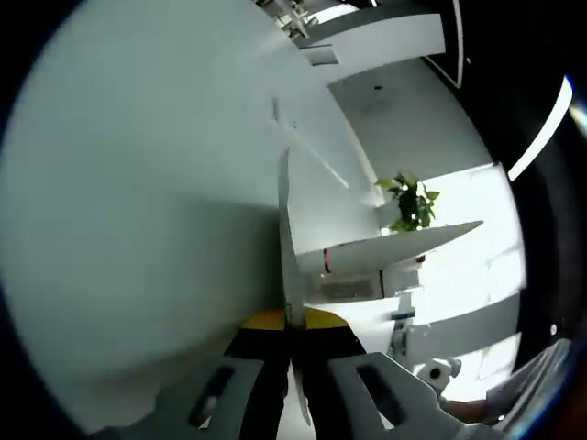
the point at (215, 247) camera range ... 0.121 m.
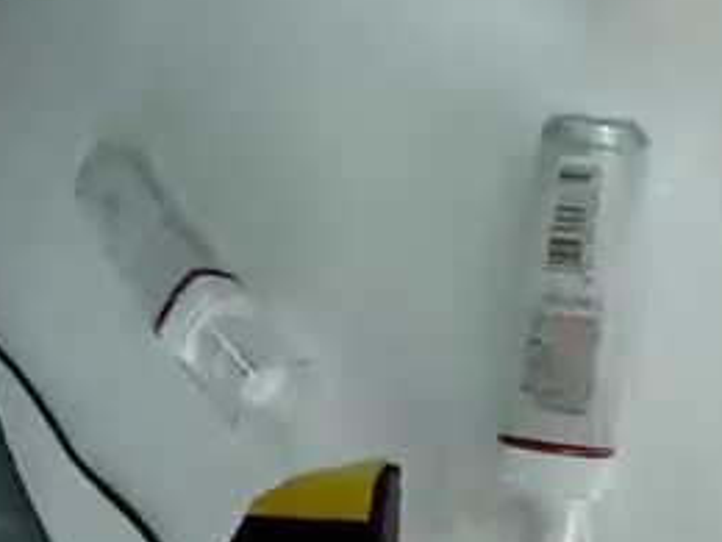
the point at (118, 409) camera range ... 0.222 m.
